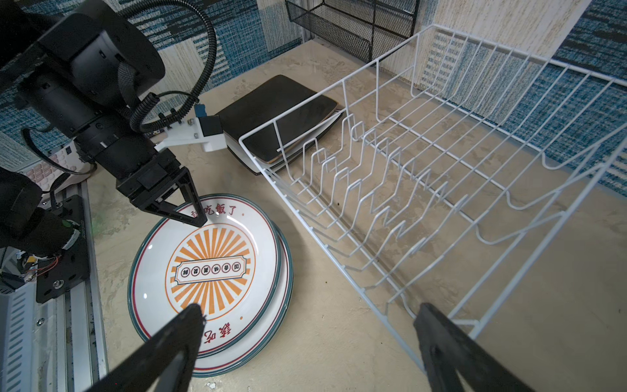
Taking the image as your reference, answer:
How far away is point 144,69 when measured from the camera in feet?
0.712

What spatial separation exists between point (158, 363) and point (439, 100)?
58.1 centimetres

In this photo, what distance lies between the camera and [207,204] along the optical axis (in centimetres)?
34.9

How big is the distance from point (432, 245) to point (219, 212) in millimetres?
327

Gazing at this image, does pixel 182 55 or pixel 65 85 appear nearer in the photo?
pixel 65 85

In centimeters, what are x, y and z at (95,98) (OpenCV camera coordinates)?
(-21.5, -8.9, 22.0)

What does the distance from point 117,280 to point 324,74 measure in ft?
1.997

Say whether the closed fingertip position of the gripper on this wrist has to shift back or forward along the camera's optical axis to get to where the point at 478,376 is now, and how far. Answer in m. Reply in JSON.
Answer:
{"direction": "back", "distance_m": 0.033}

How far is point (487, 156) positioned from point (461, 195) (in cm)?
9.7

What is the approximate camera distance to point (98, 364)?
11.52 inches

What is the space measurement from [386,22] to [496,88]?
27.0 centimetres

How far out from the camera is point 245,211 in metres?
0.343

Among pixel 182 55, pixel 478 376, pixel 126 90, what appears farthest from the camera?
pixel 182 55

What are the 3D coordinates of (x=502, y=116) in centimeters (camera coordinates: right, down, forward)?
(37.5, -14.1, 42.9)

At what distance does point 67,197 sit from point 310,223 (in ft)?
1.702

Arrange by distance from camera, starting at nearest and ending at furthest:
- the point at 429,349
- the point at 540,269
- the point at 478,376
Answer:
the point at 478,376 < the point at 429,349 < the point at 540,269

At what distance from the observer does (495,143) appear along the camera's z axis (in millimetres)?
411

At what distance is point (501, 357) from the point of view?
24.9 cm

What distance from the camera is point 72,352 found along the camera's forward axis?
0.994ft

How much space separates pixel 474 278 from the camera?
0.968 ft

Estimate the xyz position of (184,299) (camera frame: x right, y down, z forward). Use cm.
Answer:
(-17.2, 13.7, 30.2)

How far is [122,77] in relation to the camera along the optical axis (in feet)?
0.676

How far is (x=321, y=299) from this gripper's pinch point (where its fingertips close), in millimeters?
227

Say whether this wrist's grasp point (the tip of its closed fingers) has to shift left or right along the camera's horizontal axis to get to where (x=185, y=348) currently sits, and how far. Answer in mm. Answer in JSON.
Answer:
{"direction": "left", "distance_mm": 45}

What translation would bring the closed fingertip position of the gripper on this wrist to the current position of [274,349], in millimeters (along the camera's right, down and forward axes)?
(-45, 134, 185)

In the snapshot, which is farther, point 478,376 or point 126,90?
point 126,90

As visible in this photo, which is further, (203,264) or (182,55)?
(182,55)
